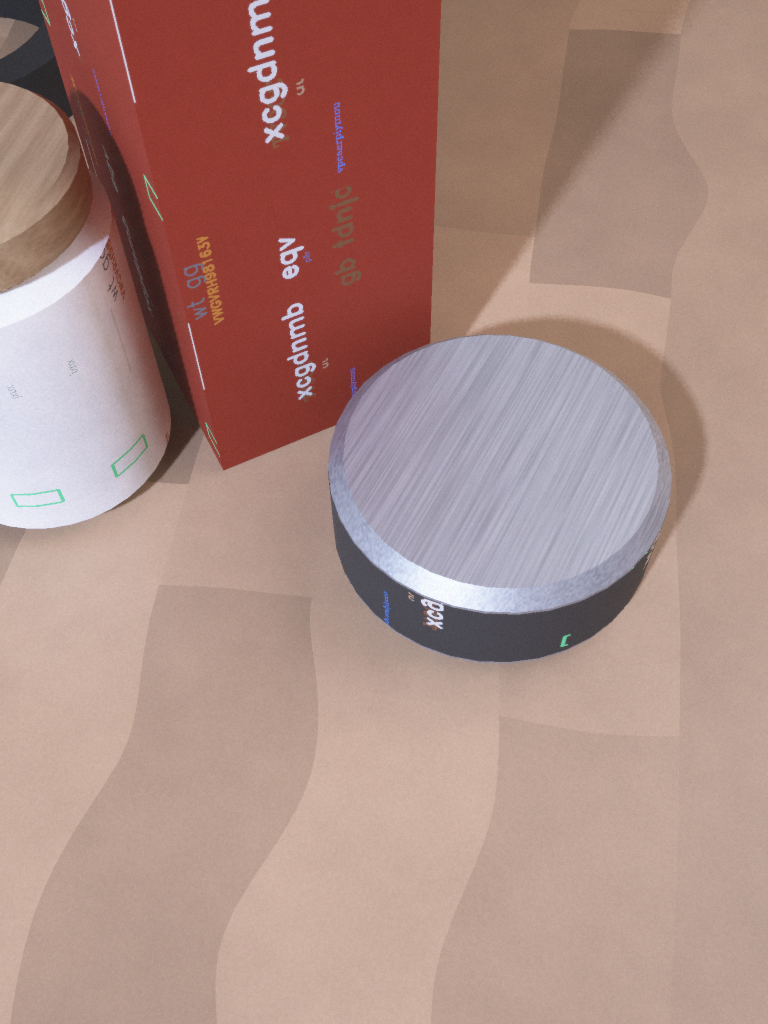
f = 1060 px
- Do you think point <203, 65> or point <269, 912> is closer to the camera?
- Point <203, 65>
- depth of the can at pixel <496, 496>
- 0.253 m
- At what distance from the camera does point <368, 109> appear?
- 0.228 m
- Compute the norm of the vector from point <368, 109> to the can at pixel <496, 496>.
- 0.092 m
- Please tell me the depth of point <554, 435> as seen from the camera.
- 0.263 m
